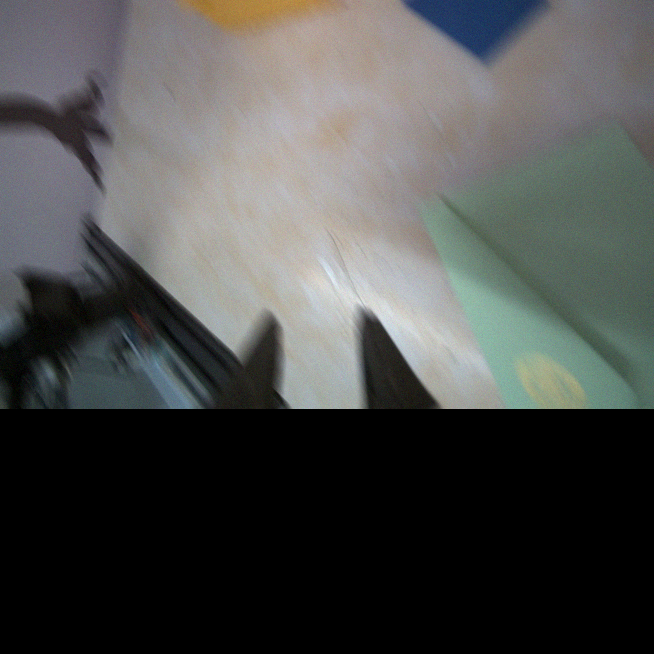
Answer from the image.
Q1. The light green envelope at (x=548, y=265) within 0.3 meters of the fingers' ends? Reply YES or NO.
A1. YES

